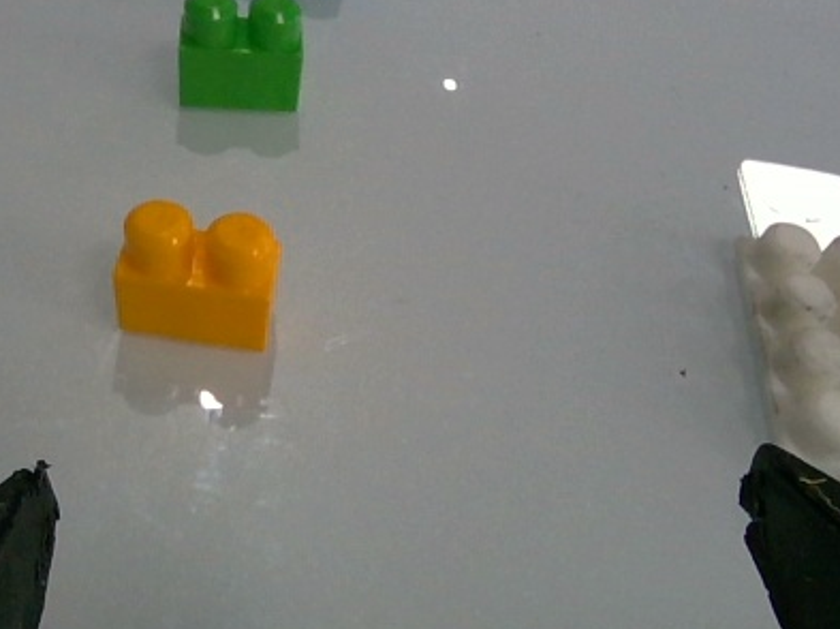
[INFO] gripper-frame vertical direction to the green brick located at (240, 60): down
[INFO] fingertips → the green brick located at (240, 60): 360 millimeters
